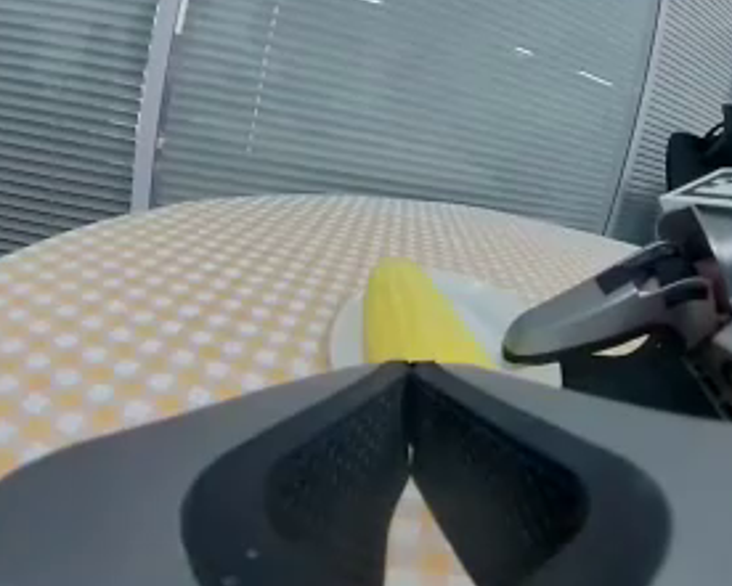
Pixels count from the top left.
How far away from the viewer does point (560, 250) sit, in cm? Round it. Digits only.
55
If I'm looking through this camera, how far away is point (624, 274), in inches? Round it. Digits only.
7
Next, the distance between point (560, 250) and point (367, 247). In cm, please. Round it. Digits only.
31
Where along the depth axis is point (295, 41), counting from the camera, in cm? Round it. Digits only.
58
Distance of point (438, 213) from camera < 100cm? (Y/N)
Y
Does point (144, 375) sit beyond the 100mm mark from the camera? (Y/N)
Y
